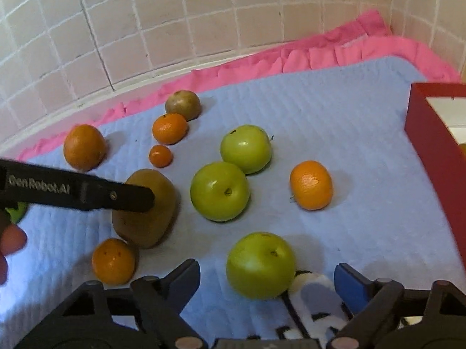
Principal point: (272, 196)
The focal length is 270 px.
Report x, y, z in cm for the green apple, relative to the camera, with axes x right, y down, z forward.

(-0.6, 4.0, 16.0)

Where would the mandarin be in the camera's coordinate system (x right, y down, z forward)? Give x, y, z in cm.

(3.2, -1.2, 21.3)

